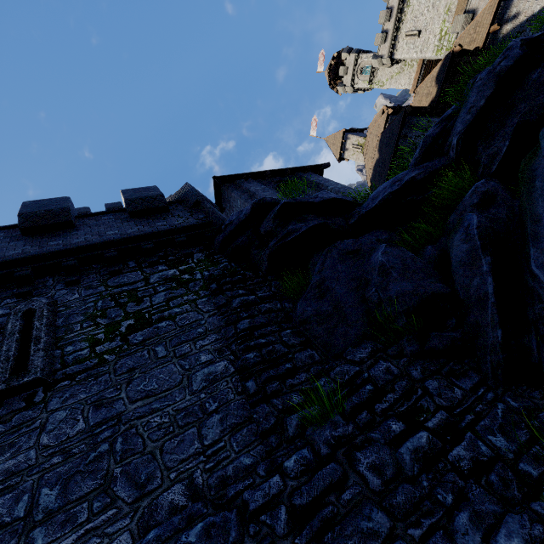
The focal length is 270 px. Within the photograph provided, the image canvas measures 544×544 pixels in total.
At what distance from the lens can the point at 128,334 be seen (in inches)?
225

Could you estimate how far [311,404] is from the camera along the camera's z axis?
441 centimetres

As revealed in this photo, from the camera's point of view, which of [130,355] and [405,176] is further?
[405,176]

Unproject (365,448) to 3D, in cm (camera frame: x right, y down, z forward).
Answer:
(127, 238, 367)

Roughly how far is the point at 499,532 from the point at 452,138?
8.08 meters

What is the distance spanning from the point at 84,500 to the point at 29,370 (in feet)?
8.53

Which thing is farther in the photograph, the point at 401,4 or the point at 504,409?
the point at 401,4

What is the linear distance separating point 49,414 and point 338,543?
4.51 m

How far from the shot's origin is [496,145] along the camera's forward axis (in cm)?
679

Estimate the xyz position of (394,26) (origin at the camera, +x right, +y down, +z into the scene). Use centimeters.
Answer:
(1809, -3612, 4006)

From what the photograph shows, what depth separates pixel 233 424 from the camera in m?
4.27

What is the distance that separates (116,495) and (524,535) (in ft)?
15.3

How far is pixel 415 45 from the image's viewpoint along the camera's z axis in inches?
1527

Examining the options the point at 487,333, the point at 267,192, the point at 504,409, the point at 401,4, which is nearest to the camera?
the point at 504,409

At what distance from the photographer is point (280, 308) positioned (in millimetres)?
6348

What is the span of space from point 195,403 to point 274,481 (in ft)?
5.81

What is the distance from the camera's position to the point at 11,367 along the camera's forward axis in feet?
15.8

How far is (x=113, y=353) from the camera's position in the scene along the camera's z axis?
5.32 metres

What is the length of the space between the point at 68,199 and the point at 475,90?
12.9m

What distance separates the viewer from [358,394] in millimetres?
4250

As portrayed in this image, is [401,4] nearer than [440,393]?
No

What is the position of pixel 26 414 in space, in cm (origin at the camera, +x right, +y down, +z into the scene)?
(-387, 225, 430)

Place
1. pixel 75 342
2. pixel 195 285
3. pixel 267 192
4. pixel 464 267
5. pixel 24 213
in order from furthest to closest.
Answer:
pixel 267 192 → pixel 24 213 → pixel 195 285 → pixel 75 342 → pixel 464 267
